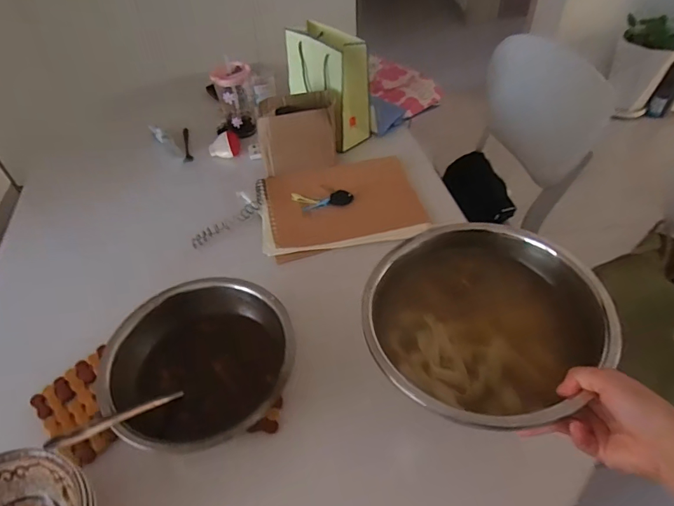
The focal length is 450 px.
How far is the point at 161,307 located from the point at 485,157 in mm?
1049

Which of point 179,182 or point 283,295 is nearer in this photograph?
point 283,295

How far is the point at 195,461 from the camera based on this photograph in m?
0.607

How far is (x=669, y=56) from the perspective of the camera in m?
2.150

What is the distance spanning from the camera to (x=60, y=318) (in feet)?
2.626

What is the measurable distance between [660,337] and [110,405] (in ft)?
3.094

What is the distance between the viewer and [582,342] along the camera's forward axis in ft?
1.556

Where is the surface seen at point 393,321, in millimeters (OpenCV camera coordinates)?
(68, 83, 543)

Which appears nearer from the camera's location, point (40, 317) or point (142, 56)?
point (40, 317)

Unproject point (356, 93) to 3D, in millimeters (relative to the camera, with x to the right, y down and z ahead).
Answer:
(41, -337, 942)

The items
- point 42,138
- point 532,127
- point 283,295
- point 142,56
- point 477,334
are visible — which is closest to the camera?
point 477,334

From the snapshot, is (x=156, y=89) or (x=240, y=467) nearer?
(x=240, y=467)

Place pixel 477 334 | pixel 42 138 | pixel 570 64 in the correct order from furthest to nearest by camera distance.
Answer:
pixel 42 138 > pixel 570 64 > pixel 477 334

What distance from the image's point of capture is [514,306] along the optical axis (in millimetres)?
529

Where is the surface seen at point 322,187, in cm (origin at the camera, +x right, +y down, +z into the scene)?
(-3.0, -13.2, 89.7)

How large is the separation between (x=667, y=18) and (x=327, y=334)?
96.61 inches

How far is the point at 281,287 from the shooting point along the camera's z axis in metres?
0.738

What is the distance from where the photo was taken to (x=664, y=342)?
0.851 m

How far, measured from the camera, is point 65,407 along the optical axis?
605 mm

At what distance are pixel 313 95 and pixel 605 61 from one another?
2100 millimetres

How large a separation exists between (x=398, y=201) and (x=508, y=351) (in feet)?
1.304

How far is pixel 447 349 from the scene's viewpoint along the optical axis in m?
0.504

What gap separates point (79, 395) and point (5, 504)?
150 millimetres
